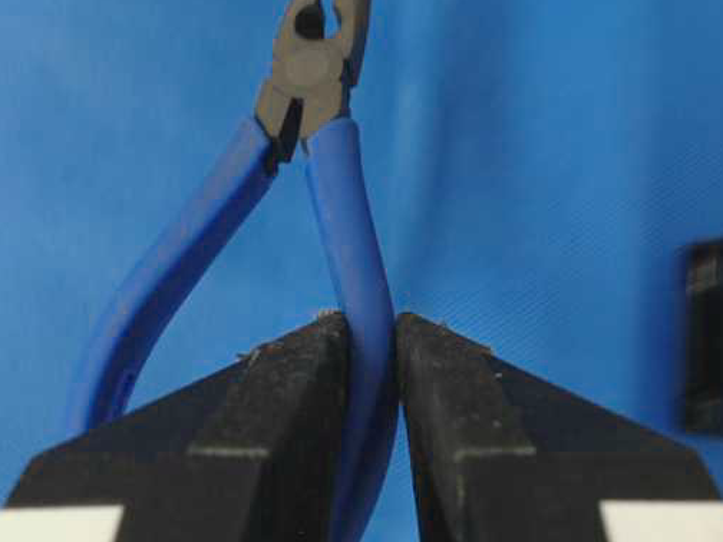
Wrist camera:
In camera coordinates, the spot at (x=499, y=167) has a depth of 0.252 metres.
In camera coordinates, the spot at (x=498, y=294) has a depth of 0.247 metres.
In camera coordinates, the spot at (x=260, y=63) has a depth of 0.266 metres.
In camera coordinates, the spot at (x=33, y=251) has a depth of 0.266 metres.
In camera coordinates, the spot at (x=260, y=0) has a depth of 0.268 metres.
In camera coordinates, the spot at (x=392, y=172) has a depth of 0.254 metres.
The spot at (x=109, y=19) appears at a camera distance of 0.273 metres.
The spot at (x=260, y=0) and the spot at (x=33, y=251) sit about 0.096 metres from each other.
